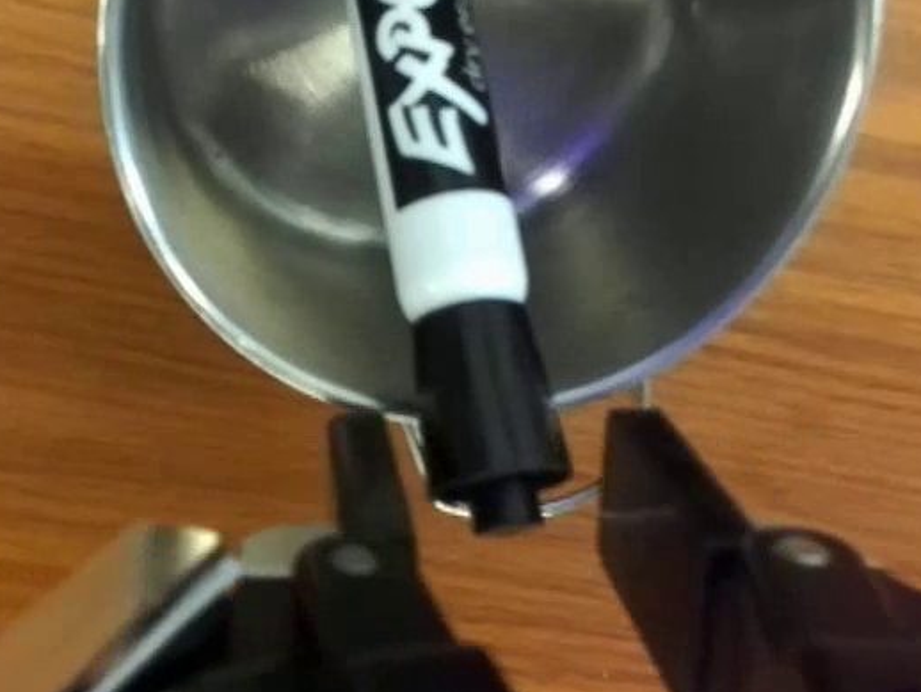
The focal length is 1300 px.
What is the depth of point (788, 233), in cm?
16.4
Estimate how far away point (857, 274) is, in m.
0.25
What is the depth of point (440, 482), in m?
0.15
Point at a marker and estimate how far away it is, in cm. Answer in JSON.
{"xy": [452, 219], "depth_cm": 16.5}
